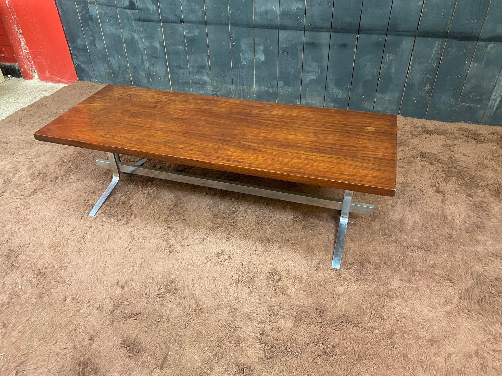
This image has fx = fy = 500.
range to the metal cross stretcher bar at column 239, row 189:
210 centimeters
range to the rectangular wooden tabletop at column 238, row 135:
194 centimeters
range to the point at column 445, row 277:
184 centimeters
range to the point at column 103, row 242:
203 centimeters
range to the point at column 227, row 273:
189 centimeters
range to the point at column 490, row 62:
246 centimeters
